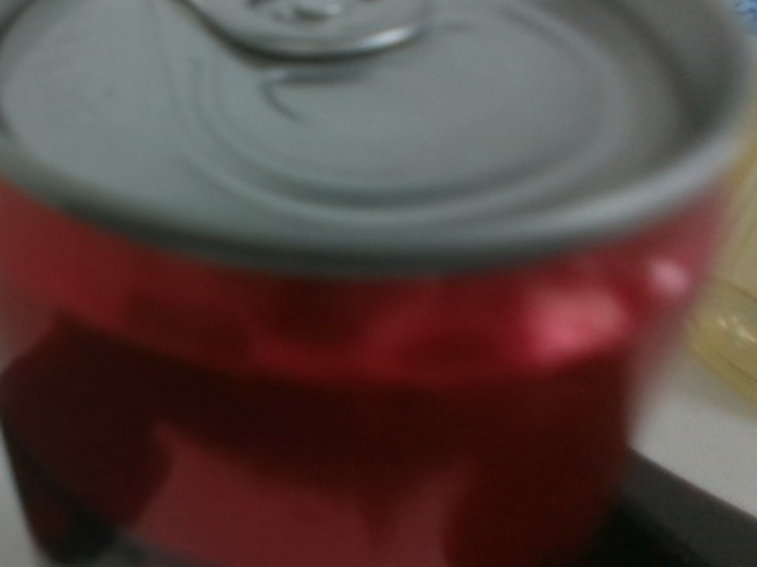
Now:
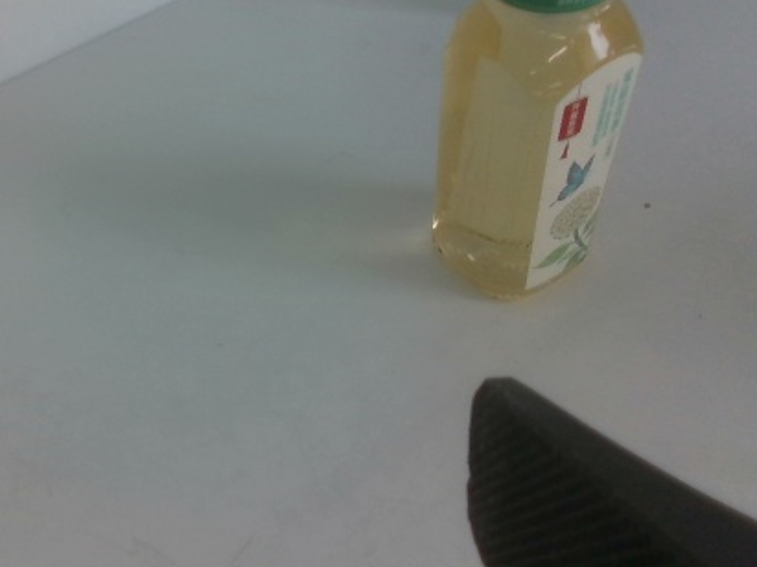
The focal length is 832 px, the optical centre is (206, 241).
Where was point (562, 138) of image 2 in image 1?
out of view
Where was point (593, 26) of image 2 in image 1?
out of view
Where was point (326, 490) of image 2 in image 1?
out of view
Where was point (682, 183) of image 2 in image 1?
out of view
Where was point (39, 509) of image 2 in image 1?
out of view
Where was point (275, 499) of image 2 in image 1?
out of view
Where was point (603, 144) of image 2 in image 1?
out of view
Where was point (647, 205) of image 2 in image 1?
out of view
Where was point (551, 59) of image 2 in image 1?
out of view
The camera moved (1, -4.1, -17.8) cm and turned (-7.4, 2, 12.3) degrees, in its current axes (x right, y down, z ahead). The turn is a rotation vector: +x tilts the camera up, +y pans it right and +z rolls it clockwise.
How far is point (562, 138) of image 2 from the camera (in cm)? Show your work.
Match in image 1: out of view, so can't triangulate
Estimated depth ≈ 30.7 cm
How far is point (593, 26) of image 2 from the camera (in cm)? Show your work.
Match in image 1: out of view, so can't triangulate
Estimated depth ≈ 28.1 cm
